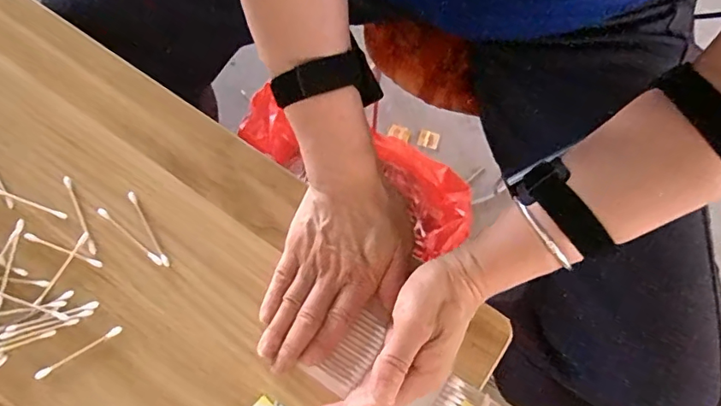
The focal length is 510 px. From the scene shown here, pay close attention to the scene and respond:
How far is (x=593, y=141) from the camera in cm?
34.6

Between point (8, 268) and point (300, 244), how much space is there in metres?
0.256

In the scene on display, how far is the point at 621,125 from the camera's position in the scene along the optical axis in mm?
335

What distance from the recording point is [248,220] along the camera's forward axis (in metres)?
0.436

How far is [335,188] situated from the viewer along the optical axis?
384mm

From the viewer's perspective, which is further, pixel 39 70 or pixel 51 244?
pixel 39 70

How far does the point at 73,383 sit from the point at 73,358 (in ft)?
0.063

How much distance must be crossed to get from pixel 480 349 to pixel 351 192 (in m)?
0.172

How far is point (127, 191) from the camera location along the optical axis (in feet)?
1.457

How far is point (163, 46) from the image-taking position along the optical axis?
0.589 m

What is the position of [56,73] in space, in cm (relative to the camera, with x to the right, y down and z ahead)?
(-29.8, -12.6, 48.2)

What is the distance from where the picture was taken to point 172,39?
58.8 centimetres

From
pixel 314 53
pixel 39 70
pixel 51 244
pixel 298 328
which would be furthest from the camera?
pixel 39 70

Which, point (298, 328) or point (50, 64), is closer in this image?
point (298, 328)

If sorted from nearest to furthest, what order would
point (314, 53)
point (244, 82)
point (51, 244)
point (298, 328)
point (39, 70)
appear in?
point (314, 53)
point (298, 328)
point (51, 244)
point (39, 70)
point (244, 82)

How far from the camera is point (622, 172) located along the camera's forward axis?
318 millimetres

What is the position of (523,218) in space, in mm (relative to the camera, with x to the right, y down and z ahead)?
(112, 10, 353)

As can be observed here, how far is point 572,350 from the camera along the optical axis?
1.733 feet

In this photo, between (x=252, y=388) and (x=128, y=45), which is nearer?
(x=252, y=388)

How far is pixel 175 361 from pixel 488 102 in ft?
1.262

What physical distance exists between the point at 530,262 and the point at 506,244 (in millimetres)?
20

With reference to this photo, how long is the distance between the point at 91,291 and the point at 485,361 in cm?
33.5

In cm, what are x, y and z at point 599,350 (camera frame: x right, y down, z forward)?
(23.4, 14.4, 51.2)
